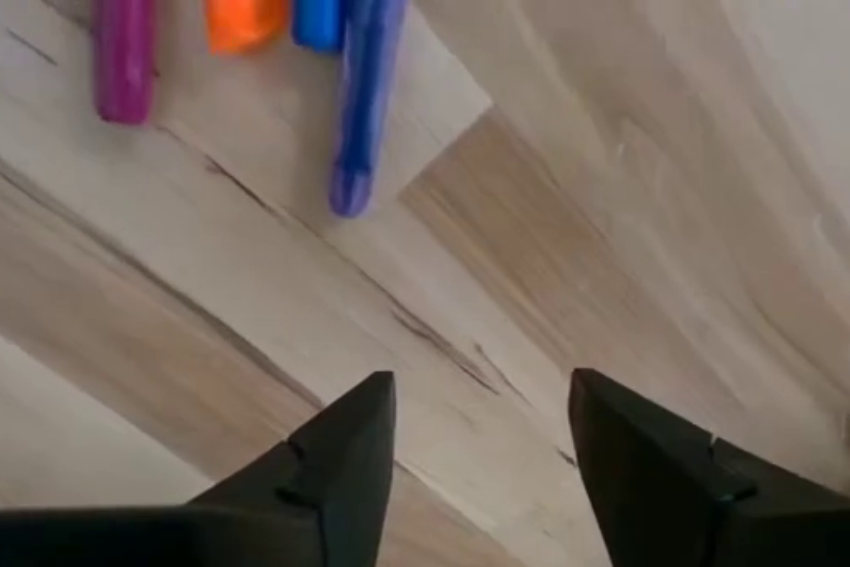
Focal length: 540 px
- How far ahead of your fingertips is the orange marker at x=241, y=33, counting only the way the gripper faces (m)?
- 0.03 m.
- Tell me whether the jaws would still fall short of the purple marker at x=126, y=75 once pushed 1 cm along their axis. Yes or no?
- Yes.
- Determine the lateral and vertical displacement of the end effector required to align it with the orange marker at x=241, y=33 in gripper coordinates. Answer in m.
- Left: 0.05 m, up: 0.07 m.
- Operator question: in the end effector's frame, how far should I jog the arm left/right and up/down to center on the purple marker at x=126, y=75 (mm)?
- Left: 76 mm, up: 61 mm.
